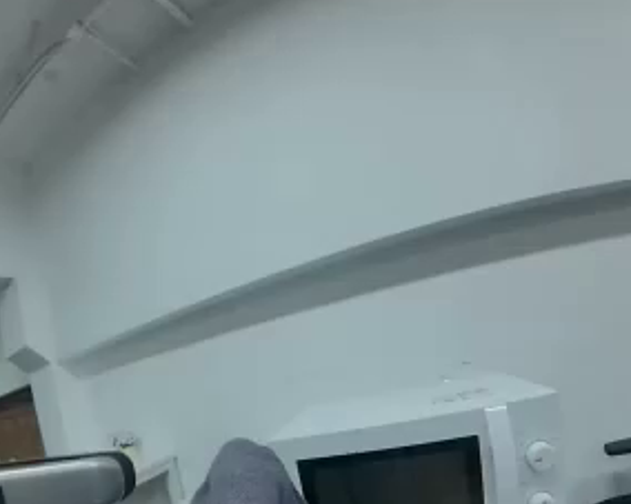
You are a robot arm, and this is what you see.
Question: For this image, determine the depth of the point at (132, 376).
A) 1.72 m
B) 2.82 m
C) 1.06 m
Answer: A

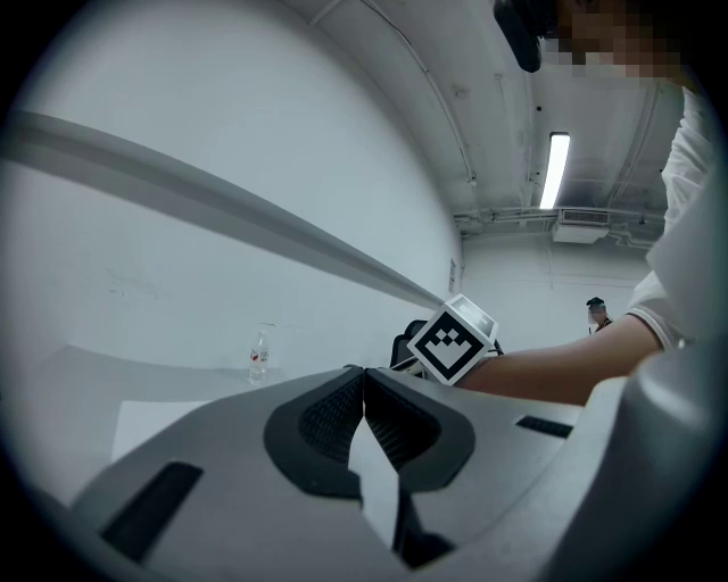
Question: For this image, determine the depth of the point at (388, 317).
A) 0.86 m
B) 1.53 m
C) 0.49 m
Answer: B

